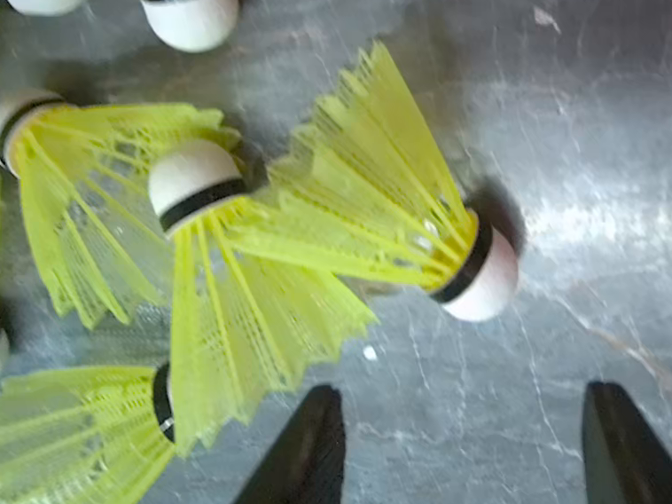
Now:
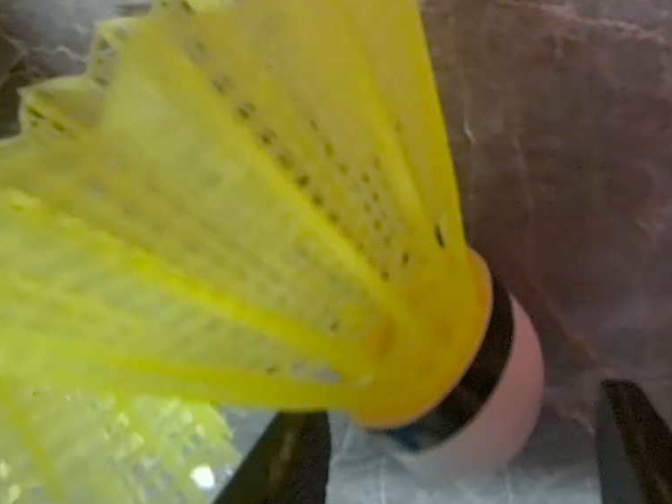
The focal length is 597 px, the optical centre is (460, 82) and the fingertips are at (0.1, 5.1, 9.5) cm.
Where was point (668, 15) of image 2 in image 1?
[553, 78]
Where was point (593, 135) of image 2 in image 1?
[530, 144]
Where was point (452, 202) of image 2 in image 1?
[451, 187]
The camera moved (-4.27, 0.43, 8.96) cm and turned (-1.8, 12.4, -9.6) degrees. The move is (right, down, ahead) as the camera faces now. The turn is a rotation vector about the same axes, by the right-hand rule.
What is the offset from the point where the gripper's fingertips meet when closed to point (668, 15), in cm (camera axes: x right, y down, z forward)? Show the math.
Same point in image 1: (553, 78)
Lens distortion: small
Without the rotation = (553, 78) rotated by (1.8, -12.4, 9.6) degrees = (425, 64)
Parallax in x = 425 - 668 = -243 px
Pixels from centre = 425 - 460 = -35 px
Depth = (focal length × move right - pixels from centre × move ahead) / parallax = (597 × (-4.27) - (-35) × 8.96) / (-243) = (-2549.19 - (-313.6)) / (-243) = -2235.59 / (-243) = 9.2 cm
Right of the camera = (x - centre x) × depth / focal length = (668 - 460) × 9.2 / 597 = 3.2 cm
Down from the camera = (y - centre y) × depth / focal length = (15 - 82) × 9.2 / 597 = -1.0 cm
Offset = (right, down, depth) - fingertips = (3.2, -1.0, 9.2) - (0.1, 5.1, 9.5) = (3.1, -6.1, -0.3) cm
Is that point where the fingertips would close? no
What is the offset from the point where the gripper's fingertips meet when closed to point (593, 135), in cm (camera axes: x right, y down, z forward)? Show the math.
Same point in image 1: (530, 144)
Lens distortion: small
Without the rotation = (530, 144) rotated by (1.8, -12.4, 9.6) degrees = (391, 125)
Parallax in x = 391 - 593 = -202 px
Pixels from centre = 391 - 460 = -69 px
Depth = (focal length × move right - pixels from centre × move ahead) / parallax = (597 × (-4.27) - (-69) × 8.96) / (-202) = (-2549.19 - (-618.24)) / (-202) = -1930.95 / (-202) = 9.6 cm
Right of the camera = (x - centre x) × depth / focal length = (593 - 460) × 9.6 / 597 = 2.1 cm
Down from the camera = (y - centre y) × depth / focal length = (135 - 82) × 9.6 / 597 = 0.9 cm
Offset = (right, down, depth) - fingertips = (2.1, 0.9, 9.6) - (0.1, 5.1, 9.5) = (2.0, -4.2, 0.1) cm
Is that point where the fingertips would close? no
